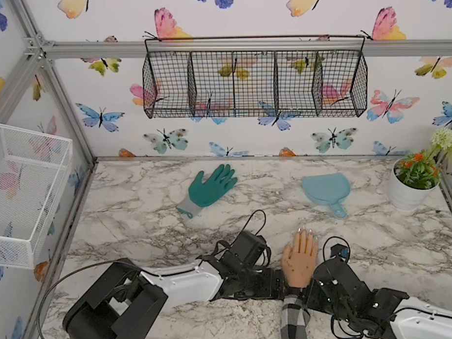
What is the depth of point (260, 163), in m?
1.230
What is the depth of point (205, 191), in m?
1.145
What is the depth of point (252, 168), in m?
1.211
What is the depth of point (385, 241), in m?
1.036
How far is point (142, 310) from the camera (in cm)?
47.5
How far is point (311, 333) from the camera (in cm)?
87.2
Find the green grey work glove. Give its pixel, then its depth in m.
(202, 193), 1.135 m
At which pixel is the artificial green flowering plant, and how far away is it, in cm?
(412, 169), 97.3 cm
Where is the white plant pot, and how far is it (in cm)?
(415, 185), 102.8 cm
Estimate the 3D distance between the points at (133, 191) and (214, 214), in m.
0.268
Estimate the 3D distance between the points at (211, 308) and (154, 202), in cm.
38.9
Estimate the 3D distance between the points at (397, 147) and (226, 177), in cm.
58.9
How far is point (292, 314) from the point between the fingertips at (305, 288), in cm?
6.7
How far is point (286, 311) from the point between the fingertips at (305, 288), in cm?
7.1
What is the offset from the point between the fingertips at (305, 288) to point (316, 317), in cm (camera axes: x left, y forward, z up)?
-3.0, 2.9, -7.8
